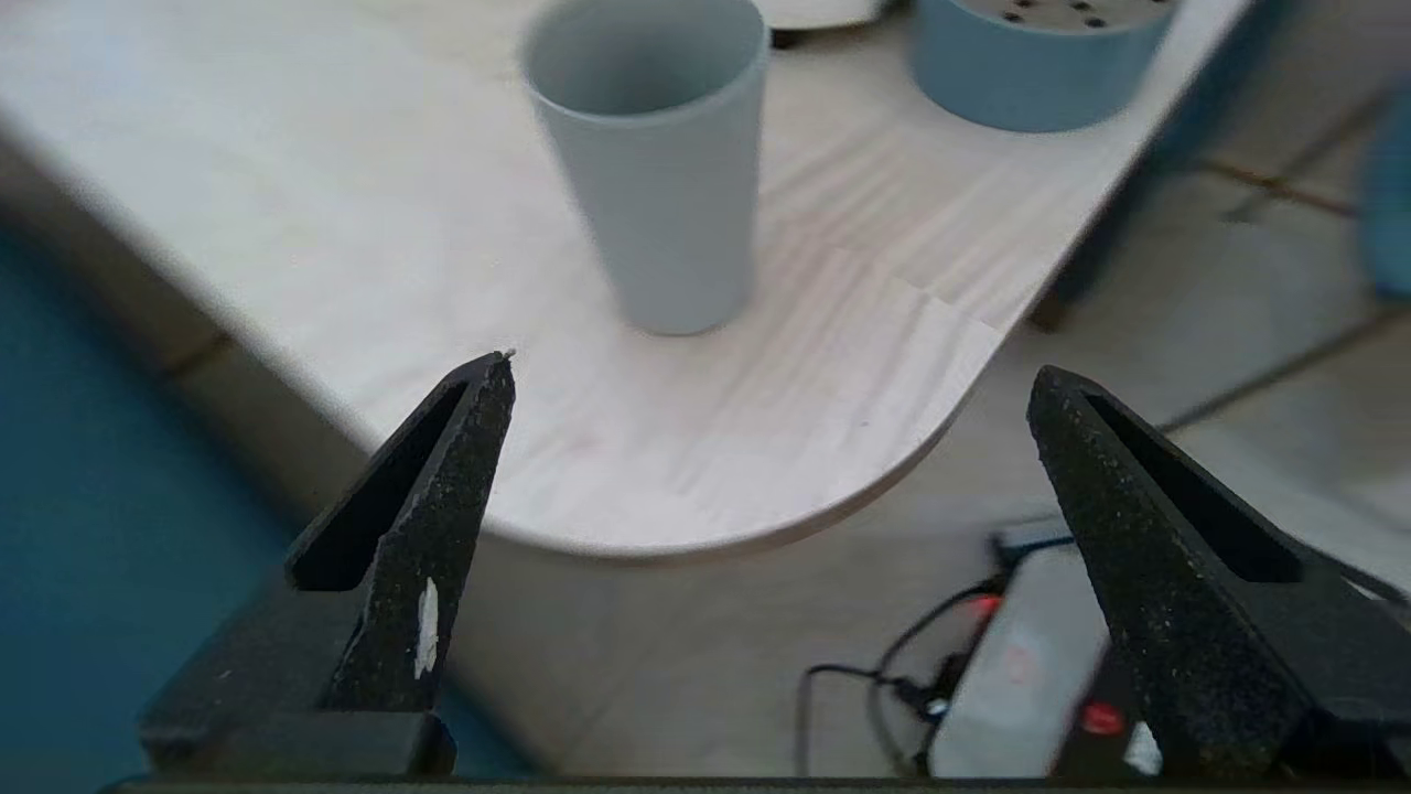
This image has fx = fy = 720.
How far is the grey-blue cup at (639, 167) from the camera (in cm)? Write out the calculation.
True size ~ 6.2 cm
Opposite edges: (561, 167), (757, 167)
Apparent size = 757 - 561 = 196 px
Distance = focal length * true size / apparent size = 720 * 6.2 / 196 = 22.8 cm
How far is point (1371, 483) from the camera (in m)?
0.993
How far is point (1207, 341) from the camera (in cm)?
113.1
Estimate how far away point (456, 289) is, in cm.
32.0
